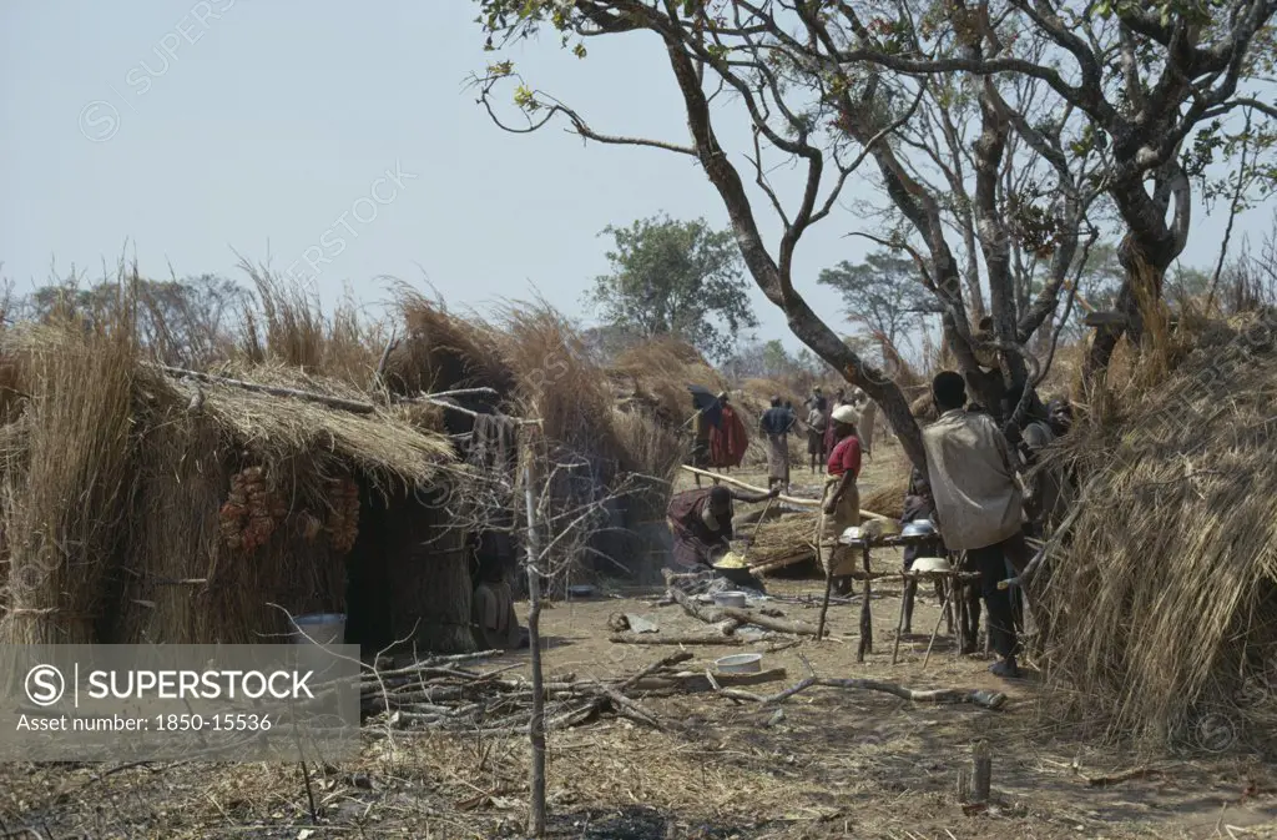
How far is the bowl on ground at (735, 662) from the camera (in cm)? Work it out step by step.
Endpoints: (713, 664), (761, 662)
Real size ≈ 30.4 cm
Size in pixels = √((761 − 713)² + (664 − 662)²) = 48 px
Focal length ≈ 1190 px
Distance = focal length × real size / size in pixels = 1190 × 30.4 / 48 = 753.7 cm
